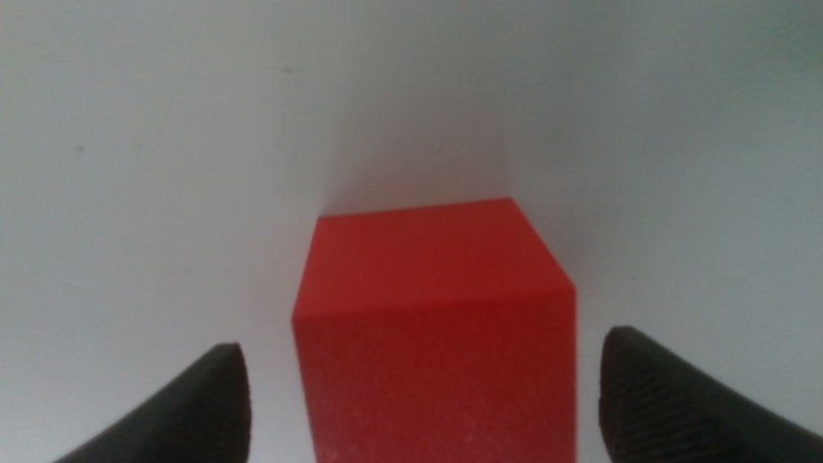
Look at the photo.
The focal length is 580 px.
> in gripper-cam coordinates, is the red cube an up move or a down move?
Up.
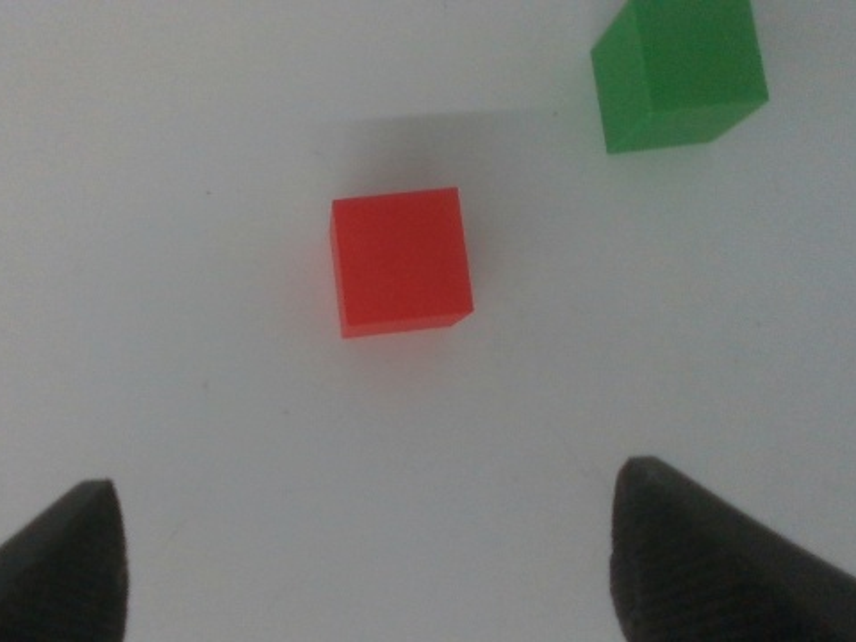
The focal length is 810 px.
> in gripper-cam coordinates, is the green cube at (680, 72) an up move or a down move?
Up.
